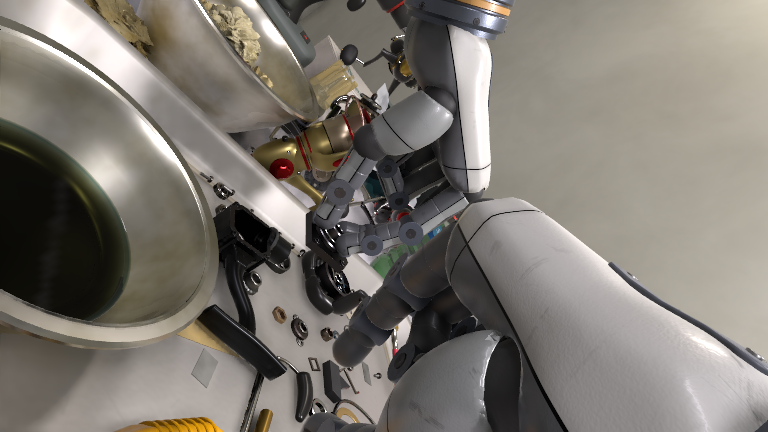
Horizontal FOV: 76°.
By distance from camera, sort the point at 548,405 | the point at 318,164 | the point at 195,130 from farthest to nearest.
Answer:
the point at 318,164 → the point at 195,130 → the point at 548,405

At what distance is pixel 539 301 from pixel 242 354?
8.52 inches

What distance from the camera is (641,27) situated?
81.9 centimetres

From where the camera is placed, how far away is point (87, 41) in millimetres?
291

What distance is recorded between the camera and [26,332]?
132mm

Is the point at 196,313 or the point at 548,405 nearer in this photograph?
the point at 548,405

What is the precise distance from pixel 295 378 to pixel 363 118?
20.8 centimetres

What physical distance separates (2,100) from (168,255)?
90 mm

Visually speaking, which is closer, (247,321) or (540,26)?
(247,321)

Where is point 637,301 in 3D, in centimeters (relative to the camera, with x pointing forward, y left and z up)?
(9.0, -4.6, -1.6)

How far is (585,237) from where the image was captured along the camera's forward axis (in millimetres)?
652

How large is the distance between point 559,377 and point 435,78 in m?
0.213

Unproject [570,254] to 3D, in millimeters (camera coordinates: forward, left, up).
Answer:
(107, -41, -8)

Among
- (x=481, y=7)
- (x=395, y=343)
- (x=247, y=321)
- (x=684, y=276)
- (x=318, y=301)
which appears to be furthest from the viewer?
(x=684, y=276)

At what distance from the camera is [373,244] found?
1.004ft

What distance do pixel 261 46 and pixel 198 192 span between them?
0.298 metres

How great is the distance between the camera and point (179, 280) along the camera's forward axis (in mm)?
212

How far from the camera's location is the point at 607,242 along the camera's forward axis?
0.631 meters

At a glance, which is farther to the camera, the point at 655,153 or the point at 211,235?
the point at 655,153

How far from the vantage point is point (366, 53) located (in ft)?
4.242

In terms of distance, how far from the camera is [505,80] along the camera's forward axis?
0.927m

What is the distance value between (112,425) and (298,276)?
214mm

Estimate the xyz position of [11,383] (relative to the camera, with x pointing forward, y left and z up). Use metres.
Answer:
(0.167, 0.127, -0.057)
